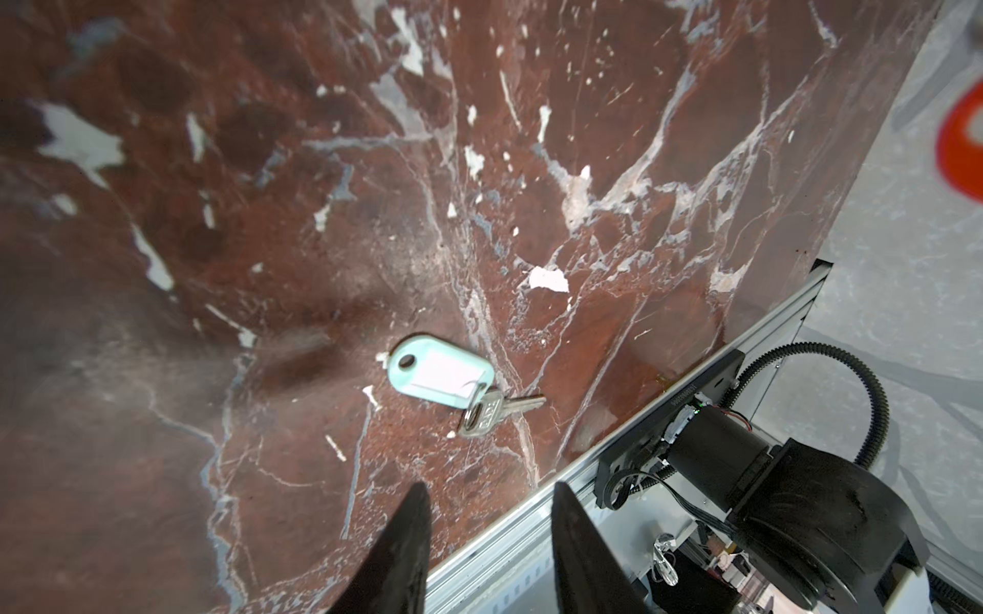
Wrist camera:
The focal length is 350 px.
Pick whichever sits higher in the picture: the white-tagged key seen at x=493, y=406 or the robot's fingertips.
The white-tagged key seen at x=493, y=406
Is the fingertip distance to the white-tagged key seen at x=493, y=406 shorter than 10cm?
Yes
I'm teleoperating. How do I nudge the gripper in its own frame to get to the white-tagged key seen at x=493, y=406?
0.3cm right, 2.3cm down and 6.3cm forward
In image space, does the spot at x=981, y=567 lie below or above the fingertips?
Below
